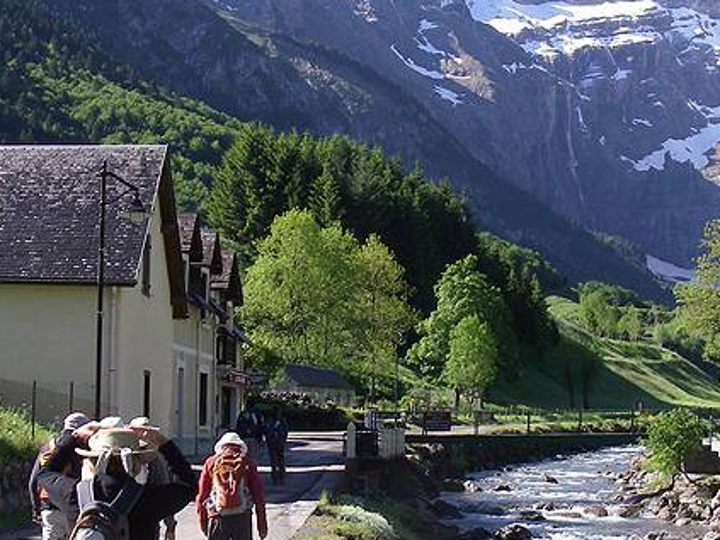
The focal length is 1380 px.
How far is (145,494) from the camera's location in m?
9.49

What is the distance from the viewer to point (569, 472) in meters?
62.8

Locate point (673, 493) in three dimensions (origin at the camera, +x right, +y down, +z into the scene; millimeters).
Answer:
(10209, 7270, 44777)

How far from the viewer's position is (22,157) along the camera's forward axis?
1495 inches

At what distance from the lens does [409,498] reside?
1559 inches

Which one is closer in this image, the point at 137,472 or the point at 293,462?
the point at 137,472

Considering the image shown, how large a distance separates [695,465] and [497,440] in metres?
22.8

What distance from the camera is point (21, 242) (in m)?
34.8

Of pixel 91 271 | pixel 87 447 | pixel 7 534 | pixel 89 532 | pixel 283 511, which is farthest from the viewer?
pixel 91 271

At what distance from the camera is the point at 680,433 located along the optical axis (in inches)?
1878

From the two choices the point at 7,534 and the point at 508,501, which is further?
the point at 508,501

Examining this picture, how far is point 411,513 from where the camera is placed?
110 ft

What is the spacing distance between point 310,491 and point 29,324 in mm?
8227

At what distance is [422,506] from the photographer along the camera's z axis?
38890 mm

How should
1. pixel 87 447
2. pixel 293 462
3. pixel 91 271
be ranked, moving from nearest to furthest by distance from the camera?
1. pixel 87 447
2. pixel 91 271
3. pixel 293 462

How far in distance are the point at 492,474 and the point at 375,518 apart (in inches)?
1443

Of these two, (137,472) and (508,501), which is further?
(508,501)

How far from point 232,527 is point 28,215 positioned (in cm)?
2216

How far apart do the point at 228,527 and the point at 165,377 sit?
28049 mm

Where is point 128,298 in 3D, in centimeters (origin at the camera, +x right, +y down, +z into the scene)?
(-600, 75, 3617)

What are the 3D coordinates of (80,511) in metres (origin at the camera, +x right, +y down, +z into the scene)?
(-1.90, 1.65, 9.49)

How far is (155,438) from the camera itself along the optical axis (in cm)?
997

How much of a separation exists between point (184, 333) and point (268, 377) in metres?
30.2
